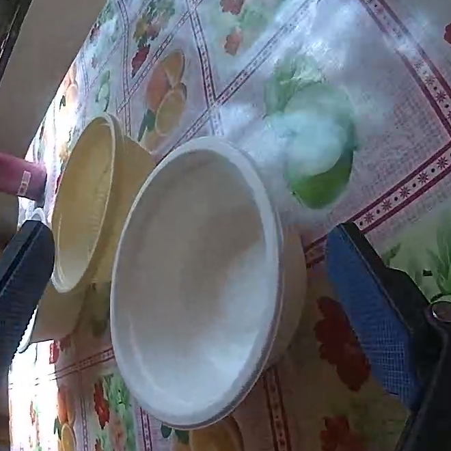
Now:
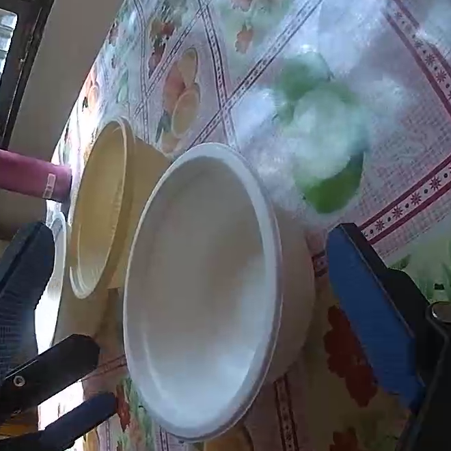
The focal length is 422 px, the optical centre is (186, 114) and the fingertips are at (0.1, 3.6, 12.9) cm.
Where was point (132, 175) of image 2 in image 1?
[120, 170]
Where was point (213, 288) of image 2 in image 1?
[202, 281]
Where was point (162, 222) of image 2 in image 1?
[151, 217]
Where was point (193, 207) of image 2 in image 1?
[184, 202]
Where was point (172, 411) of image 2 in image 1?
[165, 403]
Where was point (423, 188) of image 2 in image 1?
[411, 182]
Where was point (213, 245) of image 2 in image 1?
[203, 238]
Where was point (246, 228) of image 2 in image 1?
[241, 223]
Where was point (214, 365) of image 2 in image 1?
[203, 356]
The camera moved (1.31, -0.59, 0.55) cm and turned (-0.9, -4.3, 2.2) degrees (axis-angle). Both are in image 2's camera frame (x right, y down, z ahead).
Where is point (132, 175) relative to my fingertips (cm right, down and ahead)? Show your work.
Same point in image 1: (120, 170)
Lens distortion: small
Without the rotation = (120, 170) rotated by (0.9, 4.3, -2.2) degrees = (154, 165)
Parallax in x = 154 - 132 = 22 px
Pixels from centre = 154 - 186 = -32 px
Depth = (focal length * move right - pixels from centre * move ahead) / parallax = (422 * 1.31 - (-32) * 0.55) / 22 = (552.82 - (-17.6)) / 22 = 570.42 / 22 = 25.9 cm
Right of the camera = (x - centre x) * depth / focal length = (132 - 186) * 25.9 / 422 = -3.3 cm
Down from the camera = (y - centre y) * depth / focal length = (175 - 114) * 25.9 / 422 = 3.7 cm
From the fingertips = (right, down, depth) - fingertips = (-3.3, 3.7, 25.9) - (0.1, 3.6, 12.9) = (-3.4, 0.1, 13.0) cm
Would the fingertips close on that exact spot? no
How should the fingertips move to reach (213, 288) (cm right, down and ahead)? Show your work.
Same point in image 1: (202, 281)
Lens distortion: noticeable, but triangulation still works here
Without the rotation = (202, 281) rotated by (0.9, 4.3, -2.2) degrees = (240, 273)
Parallax in x = 240 - 213 = 27 px
Pixels from centre = 240 - 186 = 54 px
Depth = (focal length * move right - pixels from centre * move ahead) / parallax = (422 * 1.31 - 54 * 0.55) / 27 = (552.82 - 29.7) / 27 = 523.12 / 27 = 19.4 cm
Right of the camera: about 1.3 cm
Down from the camera: about 8.5 cm
From the fingertips = (right, down, depth) - fingertips = (1.3, 8.5, 19.4) - (0.1, 3.6, 12.9) = (1.2, 4.9, 6.5) cm
Would the fingertips close on that exact spot? no
